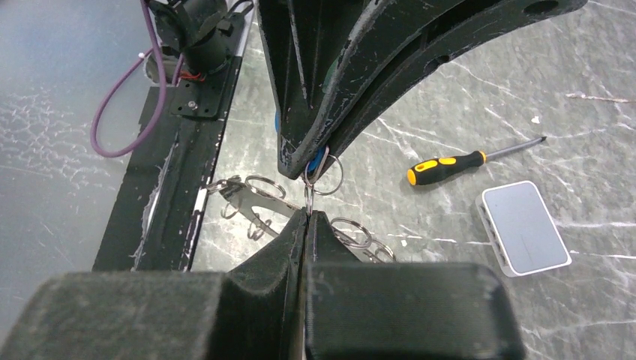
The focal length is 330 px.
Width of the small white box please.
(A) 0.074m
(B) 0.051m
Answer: A
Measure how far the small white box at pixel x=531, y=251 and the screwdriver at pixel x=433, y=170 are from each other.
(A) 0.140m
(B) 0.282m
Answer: A
